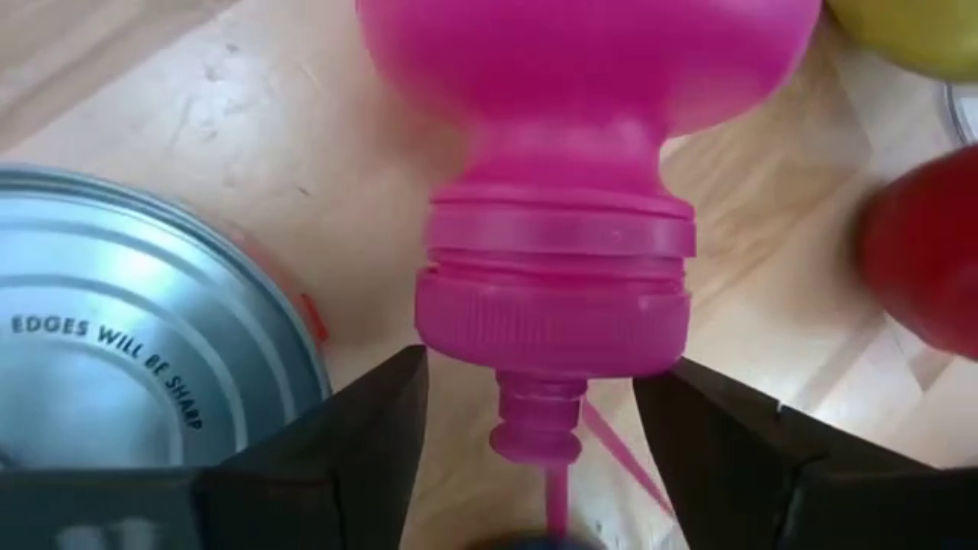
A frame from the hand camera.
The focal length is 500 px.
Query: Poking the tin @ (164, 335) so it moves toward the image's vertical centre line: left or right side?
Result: left
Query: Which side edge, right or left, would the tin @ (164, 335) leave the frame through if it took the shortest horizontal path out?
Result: left
